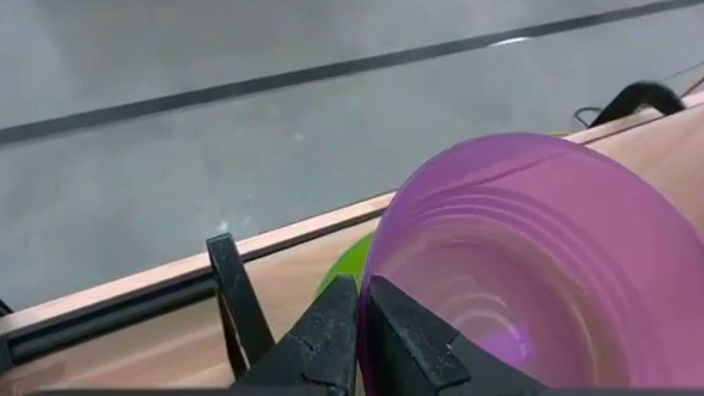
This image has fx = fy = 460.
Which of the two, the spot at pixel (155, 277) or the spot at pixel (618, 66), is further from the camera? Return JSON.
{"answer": "spot at pixel (618, 66)"}
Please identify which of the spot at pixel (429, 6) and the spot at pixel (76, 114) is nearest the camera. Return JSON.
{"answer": "spot at pixel (76, 114)"}
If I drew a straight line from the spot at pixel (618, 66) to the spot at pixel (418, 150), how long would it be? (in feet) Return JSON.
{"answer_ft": 3.7}
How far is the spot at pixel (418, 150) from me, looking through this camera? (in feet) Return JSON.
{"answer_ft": 5.4}
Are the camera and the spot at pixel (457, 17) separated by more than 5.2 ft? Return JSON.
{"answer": true}
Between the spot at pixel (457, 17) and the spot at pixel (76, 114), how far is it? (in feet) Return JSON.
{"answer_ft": 5.5}
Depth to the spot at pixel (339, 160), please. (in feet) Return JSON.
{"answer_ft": 5.2}
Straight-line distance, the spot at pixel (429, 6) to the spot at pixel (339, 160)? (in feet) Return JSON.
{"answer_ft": 3.5}
